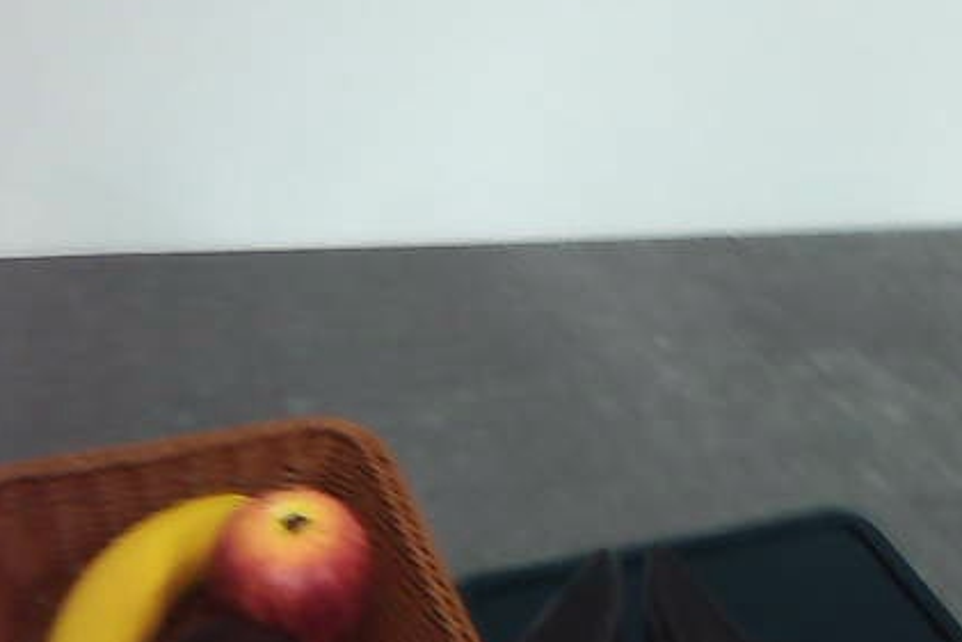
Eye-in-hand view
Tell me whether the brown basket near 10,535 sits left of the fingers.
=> Yes.
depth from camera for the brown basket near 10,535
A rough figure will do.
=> 18 in.
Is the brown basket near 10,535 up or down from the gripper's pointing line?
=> Down.
